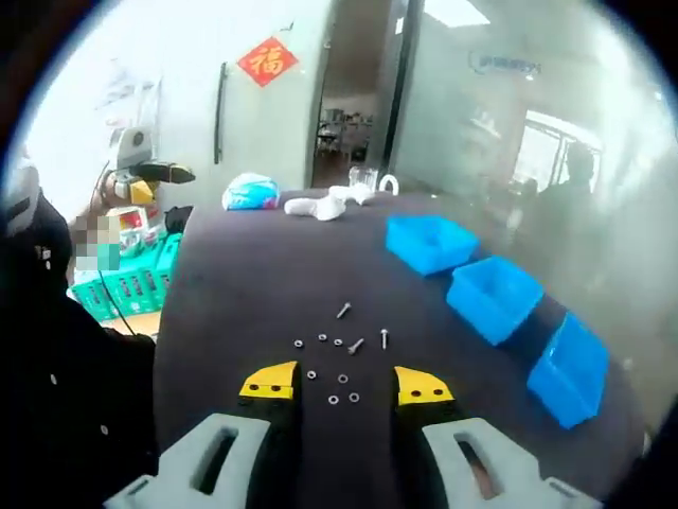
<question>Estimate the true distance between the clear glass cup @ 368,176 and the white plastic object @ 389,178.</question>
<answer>16.6 centimeters</answer>
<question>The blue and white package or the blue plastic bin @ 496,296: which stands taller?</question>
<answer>the blue and white package</answer>
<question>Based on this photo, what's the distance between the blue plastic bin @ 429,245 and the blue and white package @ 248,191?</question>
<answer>43.4 centimeters</answer>
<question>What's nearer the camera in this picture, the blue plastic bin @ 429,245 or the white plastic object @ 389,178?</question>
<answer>the blue plastic bin</answer>
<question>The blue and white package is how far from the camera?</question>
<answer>47.7 centimeters</answer>
